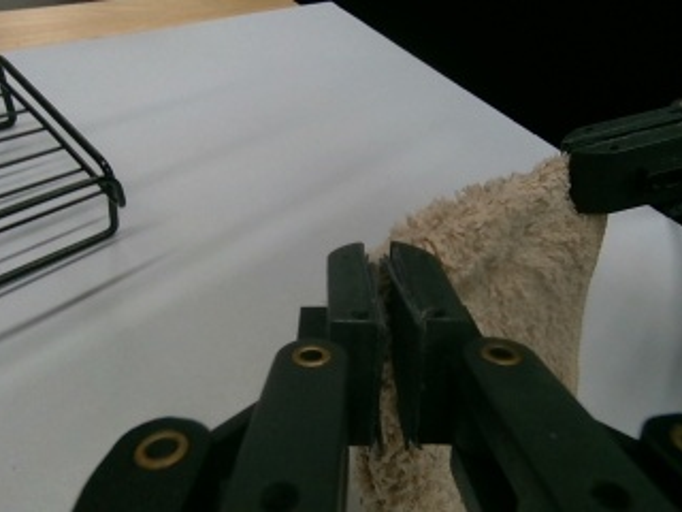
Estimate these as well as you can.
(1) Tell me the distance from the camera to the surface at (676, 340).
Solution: 29.6 centimetres
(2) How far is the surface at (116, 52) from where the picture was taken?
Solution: 34.7 centimetres
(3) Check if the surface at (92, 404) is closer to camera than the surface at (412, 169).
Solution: yes
